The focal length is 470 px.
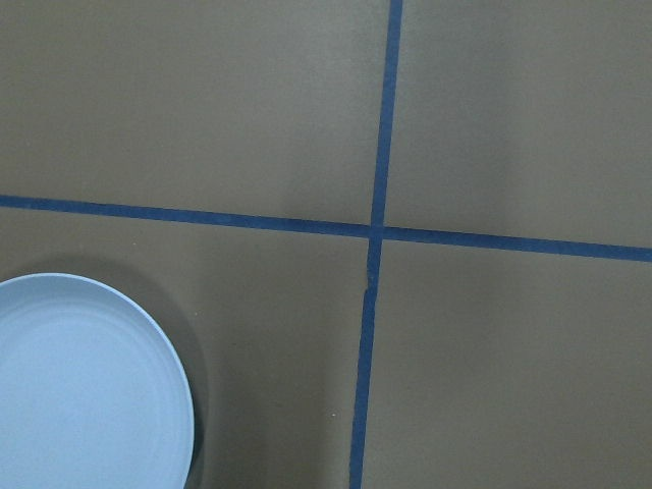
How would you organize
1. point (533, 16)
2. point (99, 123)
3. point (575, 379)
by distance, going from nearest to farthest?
point (575, 379), point (533, 16), point (99, 123)

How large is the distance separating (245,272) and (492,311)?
19.4 centimetres

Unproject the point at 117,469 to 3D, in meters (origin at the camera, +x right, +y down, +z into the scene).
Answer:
(-0.165, 0.178, 0.369)

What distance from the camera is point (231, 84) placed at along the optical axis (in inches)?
15.32

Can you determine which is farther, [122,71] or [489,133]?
[122,71]

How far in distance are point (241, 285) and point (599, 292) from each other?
0.896 ft

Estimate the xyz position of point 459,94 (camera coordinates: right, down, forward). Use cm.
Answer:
(10.5, -11.8, 37.3)

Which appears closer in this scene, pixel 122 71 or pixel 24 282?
pixel 24 282

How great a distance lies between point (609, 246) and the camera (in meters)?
0.354

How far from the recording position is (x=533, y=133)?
14.38 inches

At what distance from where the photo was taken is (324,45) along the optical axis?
38.5 cm

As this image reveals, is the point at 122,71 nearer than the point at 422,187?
No

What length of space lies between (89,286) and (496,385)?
12.51 inches

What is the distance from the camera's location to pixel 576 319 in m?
0.352

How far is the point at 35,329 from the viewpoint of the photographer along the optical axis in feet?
1.252

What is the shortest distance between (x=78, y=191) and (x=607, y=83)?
433 millimetres

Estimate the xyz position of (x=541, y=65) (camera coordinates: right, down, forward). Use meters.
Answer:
(0.168, -0.139, 0.369)

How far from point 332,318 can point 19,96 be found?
32.9 centimetres

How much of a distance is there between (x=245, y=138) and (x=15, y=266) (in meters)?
0.221

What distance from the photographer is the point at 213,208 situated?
383 mm

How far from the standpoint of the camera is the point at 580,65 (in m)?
0.366

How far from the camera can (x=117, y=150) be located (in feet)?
1.291

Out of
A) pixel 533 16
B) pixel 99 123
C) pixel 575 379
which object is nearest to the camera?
pixel 575 379
